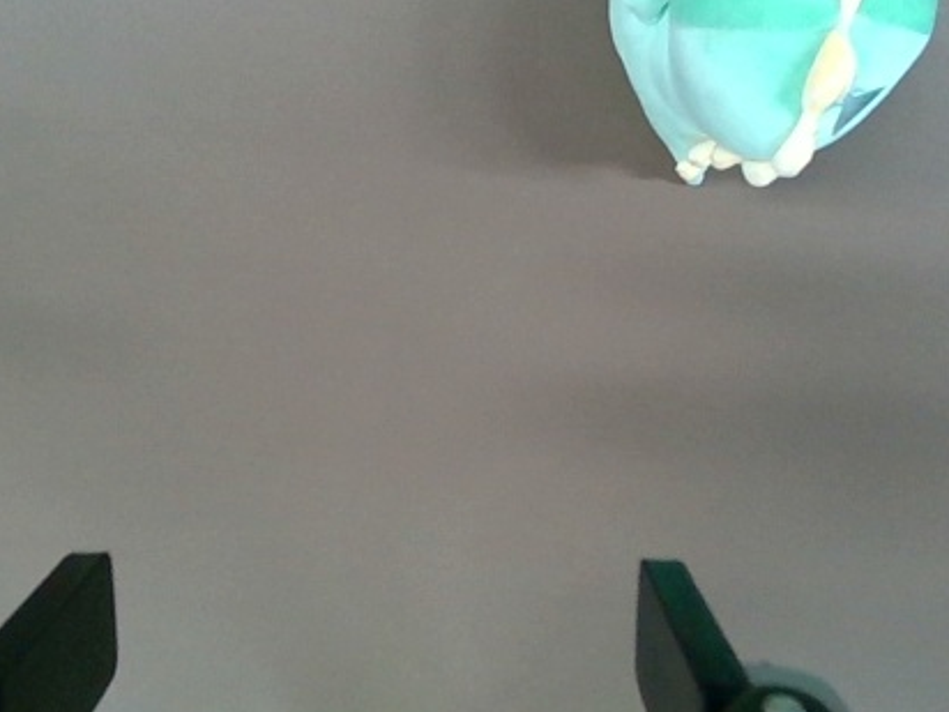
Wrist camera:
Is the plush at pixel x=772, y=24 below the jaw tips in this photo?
No.

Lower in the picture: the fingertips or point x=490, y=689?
In the picture, point x=490, y=689 appears lower than the fingertips.

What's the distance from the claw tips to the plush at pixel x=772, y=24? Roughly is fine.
The gap from the gripper tips to the plush at pixel x=772, y=24 is around 11 in.

